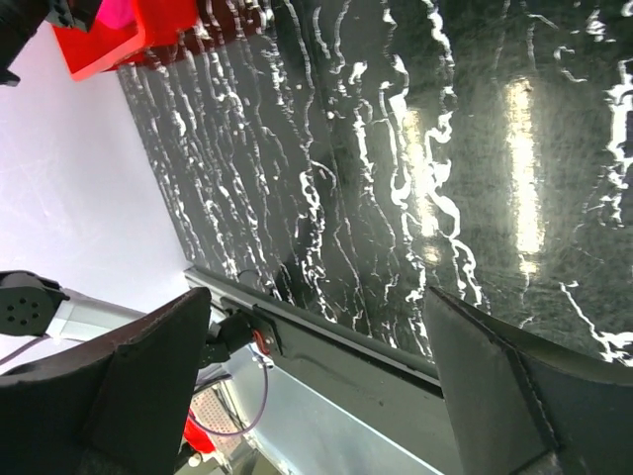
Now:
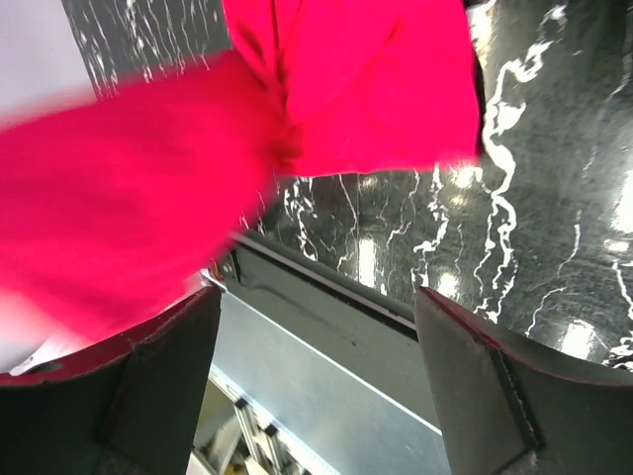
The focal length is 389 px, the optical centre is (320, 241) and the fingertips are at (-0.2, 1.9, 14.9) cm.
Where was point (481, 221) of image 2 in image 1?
[448, 264]
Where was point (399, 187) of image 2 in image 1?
[381, 244]
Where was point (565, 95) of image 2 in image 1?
[475, 148]
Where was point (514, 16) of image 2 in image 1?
[423, 97]
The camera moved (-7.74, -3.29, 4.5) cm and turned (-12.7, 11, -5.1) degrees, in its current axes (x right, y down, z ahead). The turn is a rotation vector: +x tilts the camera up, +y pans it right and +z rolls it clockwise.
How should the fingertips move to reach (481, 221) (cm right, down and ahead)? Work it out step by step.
Same point in image 1: (448, 264)
Lens distortion: small
With the camera's turn undone = (448, 264) rotated by (12.7, -11, 5.1) degrees = (371, 186)
Parallax in x = 371 - 481 = -110 px
Pixels from centre = 371 - 320 = 51 px
Depth = (focal length * move right - pixels from centre * move ahead) / parallax = (389 * (-7.74) - 51 * 4.5) / (-110) = (-3010.86 - 229.5) / (-110) = -3240.36 / (-110) = 29.5 cm
Right of the camera = (x - centre x) * depth / focal length = (481 - 320) * 29.5 / 389 = 12.2 cm
Down from the camera = (y - centre y) * depth / focal length = (221 - 241) * 29.5 / 389 = -1.5 cm
From the fingertips = (right, down, depth) - fingertips = (12.2, -1.5, 29.5) - (-0.2, 1.9, 14.9) = (12.4, -3.4, 14.6) cm
Between the fingers? no
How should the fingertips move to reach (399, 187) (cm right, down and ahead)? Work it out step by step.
Same point in image 1: (381, 244)
Lens distortion: small
With the camera's turn undone = (381, 244) rotated by (12.7, -11, 5.1) degrees = (310, 159)
Parallax in x = 310 - 399 = -89 px
Pixels from centre = 310 - 320 = -10 px
Depth = (focal length * move right - pixels from centre * move ahead) / parallax = (389 * (-7.74) - (-10) * 4.5) / (-89) = (-3010.86 - (-45)) / (-89) = -2965.86 / (-89) = 33.3 cm
Right of the camera = (x - centre x) * depth / focal length = (399 - 320) * 33.3 / 389 = 6.8 cm
Down from the camera = (y - centre y) * depth / focal length = (187 - 241) * 33.3 / 389 = -4.6 cm
From the fingertips = (right, down, depth) - fingertips = (6.8, -4.6, 33.3) - (-0.2, 1.9, 14.9) = (7.0, -6.5, 18.4) cm
Between the fingers? no
